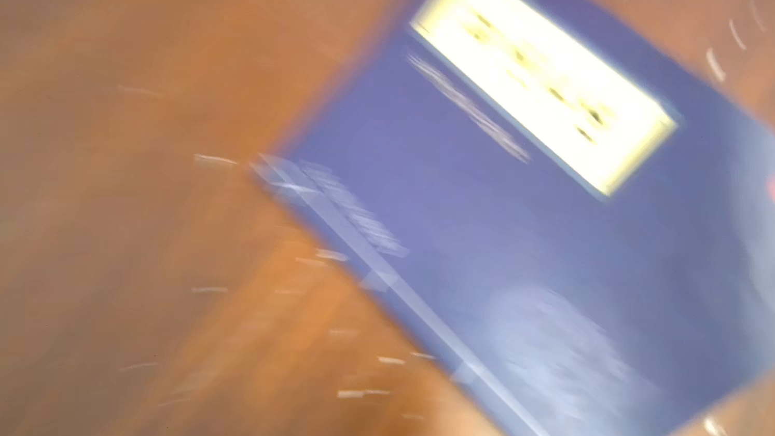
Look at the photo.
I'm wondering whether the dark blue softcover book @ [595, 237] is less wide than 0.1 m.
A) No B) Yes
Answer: A
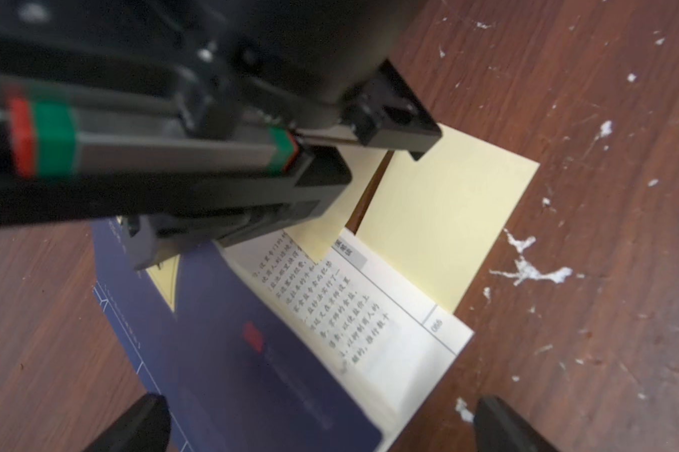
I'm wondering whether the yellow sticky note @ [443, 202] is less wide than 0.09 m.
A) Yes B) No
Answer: A
